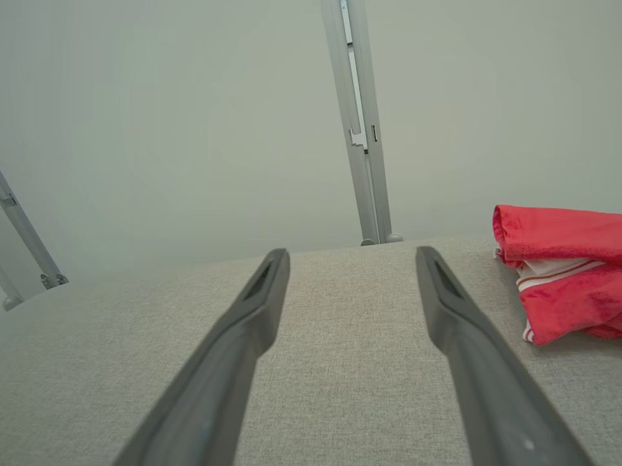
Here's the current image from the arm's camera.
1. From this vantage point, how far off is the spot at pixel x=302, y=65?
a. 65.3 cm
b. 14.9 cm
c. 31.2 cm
a
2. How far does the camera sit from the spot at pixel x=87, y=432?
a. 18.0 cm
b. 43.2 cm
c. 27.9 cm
c
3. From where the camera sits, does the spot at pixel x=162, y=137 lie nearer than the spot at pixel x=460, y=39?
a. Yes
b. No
b
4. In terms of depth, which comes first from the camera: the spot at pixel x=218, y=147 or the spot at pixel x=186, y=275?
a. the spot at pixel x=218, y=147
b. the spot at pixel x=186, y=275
b
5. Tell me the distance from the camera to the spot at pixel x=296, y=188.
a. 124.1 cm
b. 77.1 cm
b
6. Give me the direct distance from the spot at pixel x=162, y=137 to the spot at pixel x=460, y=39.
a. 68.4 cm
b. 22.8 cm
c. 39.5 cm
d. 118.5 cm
a
